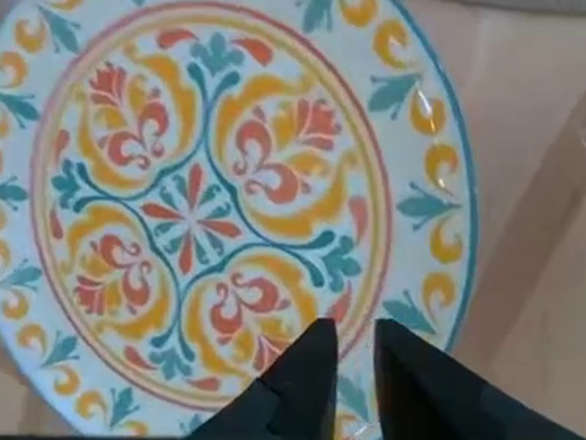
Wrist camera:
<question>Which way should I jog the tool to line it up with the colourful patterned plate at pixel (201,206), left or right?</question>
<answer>Left.</answer>
